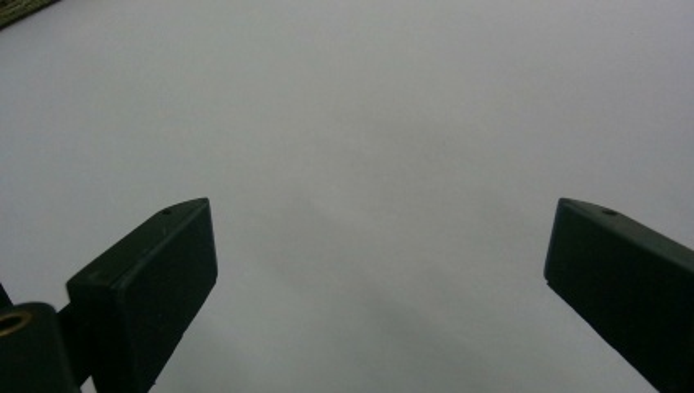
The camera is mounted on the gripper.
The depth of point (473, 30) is 259 mm.
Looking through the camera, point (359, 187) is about 199 mm away.
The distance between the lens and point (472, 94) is 227 mm.
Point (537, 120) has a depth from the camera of 212 mm.
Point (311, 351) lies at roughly 158 mm from the camera.
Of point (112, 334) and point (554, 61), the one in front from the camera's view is point (112, 334).
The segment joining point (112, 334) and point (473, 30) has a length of 280 mm.
